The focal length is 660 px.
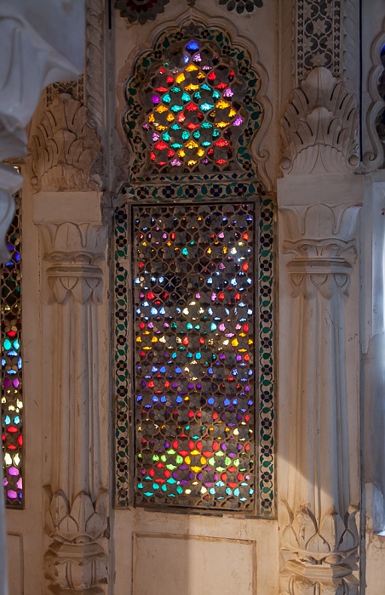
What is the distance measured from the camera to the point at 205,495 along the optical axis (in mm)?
3549

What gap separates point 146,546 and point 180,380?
0.94 meters

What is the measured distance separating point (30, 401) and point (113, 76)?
72.2 inches

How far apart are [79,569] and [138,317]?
138cm

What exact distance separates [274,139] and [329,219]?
534mm

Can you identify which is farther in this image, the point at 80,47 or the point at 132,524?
the point at 132,524

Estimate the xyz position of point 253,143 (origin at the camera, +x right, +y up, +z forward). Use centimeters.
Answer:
(32, 80, 341)

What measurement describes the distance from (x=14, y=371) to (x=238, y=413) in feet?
4.18

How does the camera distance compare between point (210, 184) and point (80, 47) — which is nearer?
point (80, 47)

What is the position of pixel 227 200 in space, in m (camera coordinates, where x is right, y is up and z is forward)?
(0.19, 0.52, 3.48)

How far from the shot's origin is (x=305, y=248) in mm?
3262

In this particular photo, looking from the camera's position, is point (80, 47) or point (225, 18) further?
point (225, 18)

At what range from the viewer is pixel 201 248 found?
3.52 m

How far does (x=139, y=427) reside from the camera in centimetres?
360

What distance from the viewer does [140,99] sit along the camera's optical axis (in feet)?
11.5

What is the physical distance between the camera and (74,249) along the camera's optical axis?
3443 millimetres

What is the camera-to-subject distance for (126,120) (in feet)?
11.6

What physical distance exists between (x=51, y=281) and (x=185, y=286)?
0.71 metres

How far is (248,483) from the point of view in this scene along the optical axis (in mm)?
3508

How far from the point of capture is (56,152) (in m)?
3.41

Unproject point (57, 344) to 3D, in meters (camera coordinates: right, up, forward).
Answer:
(-0.73, -0.26, 3.55)
